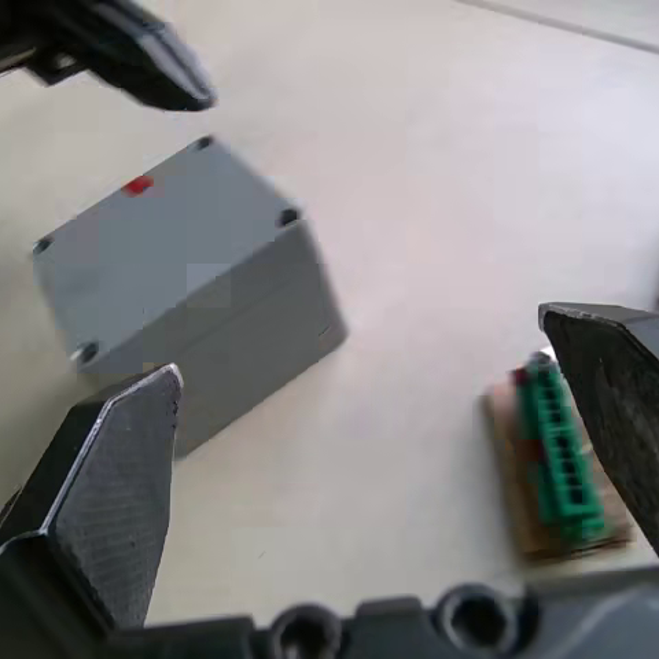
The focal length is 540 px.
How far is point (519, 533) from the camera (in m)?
0.16
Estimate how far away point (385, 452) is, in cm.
18.5
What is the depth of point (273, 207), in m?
0.17
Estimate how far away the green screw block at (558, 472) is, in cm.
14.6
